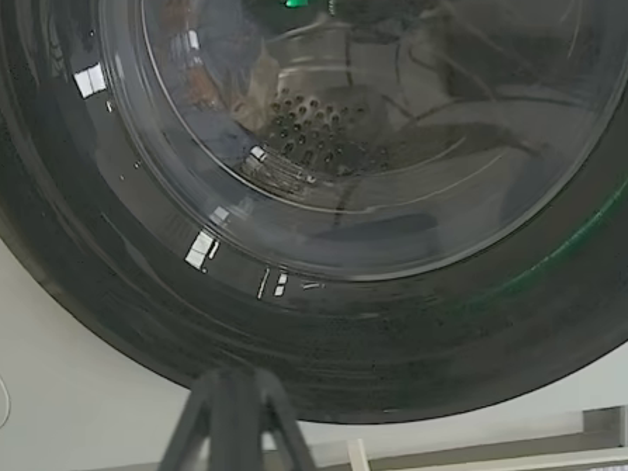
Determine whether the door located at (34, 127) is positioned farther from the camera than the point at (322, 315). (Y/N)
N
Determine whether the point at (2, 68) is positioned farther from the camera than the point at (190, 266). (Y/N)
N
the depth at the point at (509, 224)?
About 40.9 cm
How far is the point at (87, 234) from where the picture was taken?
About 39.7 cm
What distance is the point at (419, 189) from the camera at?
About 43.4 cm
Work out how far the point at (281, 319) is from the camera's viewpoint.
About 43.0 cm
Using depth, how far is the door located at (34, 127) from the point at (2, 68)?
About 3.5 cm
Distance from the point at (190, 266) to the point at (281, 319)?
About 6.6 cm
